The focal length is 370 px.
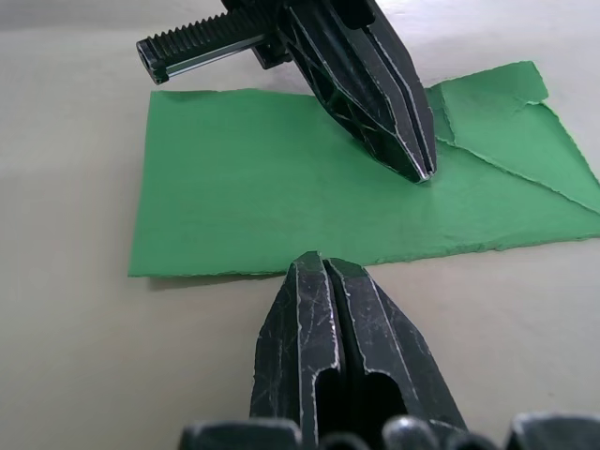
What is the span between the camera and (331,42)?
11.5 cm

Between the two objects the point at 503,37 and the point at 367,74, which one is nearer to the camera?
the point at 367,74

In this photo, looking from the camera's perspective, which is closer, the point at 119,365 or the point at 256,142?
the point at 119,365

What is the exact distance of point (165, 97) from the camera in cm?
14.3

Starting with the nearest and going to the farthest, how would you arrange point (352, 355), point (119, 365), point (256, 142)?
point (352, 355) → point (119, 365) → point (256, 142)

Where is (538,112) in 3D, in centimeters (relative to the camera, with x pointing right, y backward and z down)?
(9.2, -13.9, -4.2)

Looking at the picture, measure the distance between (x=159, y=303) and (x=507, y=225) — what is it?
10.7 cm

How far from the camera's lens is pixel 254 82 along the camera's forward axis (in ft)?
0.490

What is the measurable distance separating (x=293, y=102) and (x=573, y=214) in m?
0.102

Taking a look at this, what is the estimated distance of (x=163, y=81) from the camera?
0.122 metres

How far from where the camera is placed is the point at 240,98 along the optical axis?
142mm

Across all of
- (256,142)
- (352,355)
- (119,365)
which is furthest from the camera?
(256,142)

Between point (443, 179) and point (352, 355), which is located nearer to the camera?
point (352, 355)

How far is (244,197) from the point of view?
118mm

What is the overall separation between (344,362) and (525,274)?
0.249 ft

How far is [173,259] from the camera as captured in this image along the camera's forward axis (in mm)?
105

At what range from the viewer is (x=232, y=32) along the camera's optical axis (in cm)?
12.5

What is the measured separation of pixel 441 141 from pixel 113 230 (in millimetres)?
115

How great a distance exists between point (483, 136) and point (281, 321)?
0.108m

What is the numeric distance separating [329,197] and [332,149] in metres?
0.020

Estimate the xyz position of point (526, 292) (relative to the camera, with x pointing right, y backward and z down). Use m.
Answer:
(0.065, -0.104, 0.020)

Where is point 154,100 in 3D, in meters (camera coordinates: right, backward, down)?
(-0.057, -0.143, -0.048)

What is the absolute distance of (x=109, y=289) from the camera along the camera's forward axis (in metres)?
0.104
